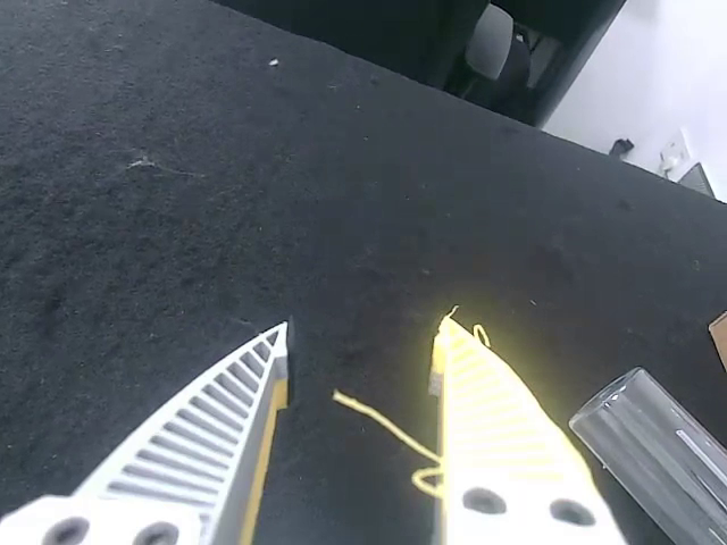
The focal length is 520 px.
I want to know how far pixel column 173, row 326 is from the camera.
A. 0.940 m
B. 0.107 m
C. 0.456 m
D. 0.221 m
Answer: D. 0.221 m
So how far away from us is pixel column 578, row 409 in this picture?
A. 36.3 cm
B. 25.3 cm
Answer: B. 25.3 cm
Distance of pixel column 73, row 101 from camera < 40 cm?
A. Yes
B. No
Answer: A. Yes
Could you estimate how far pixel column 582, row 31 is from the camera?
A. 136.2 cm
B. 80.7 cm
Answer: A. 136.2 cm
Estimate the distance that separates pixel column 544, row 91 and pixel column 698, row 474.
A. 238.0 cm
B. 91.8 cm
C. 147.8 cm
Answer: C. 147.8 cm
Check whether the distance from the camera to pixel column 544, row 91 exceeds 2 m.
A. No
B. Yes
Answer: A. No
